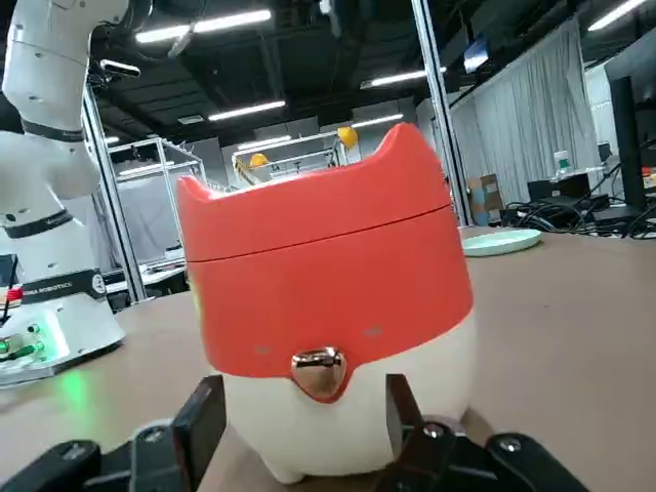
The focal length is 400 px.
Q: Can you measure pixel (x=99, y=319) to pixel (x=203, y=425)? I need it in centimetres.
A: 66.8 cm
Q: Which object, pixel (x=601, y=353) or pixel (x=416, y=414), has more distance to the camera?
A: Pixel (x=601, y=353)
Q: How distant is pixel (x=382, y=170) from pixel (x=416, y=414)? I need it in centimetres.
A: 11.1 cm
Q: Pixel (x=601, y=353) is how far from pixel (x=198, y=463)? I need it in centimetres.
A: 32.9 cm
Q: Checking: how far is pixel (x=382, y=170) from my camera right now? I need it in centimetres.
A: 18.6 cm
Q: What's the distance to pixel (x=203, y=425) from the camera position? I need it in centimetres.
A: 12.2 cm
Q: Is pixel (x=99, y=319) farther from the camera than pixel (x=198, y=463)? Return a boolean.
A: True
